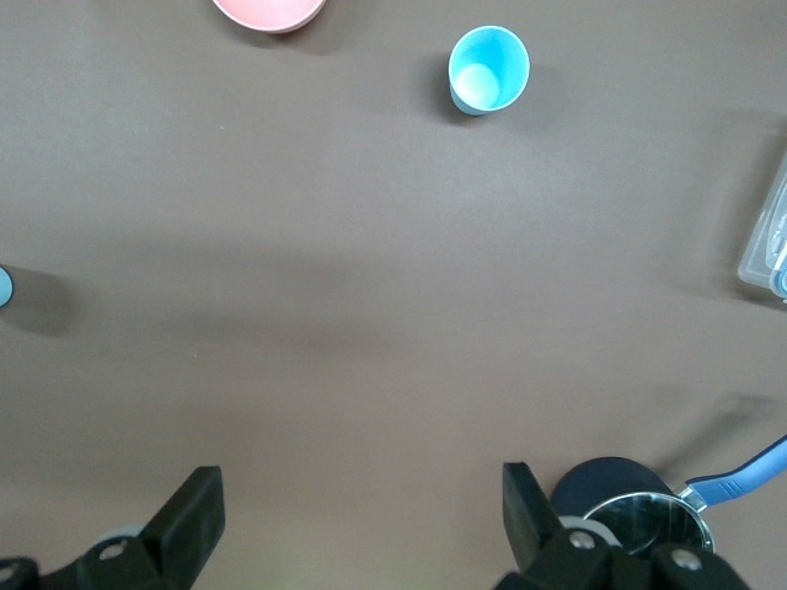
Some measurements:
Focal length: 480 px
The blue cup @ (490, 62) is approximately 0.082 m in width.
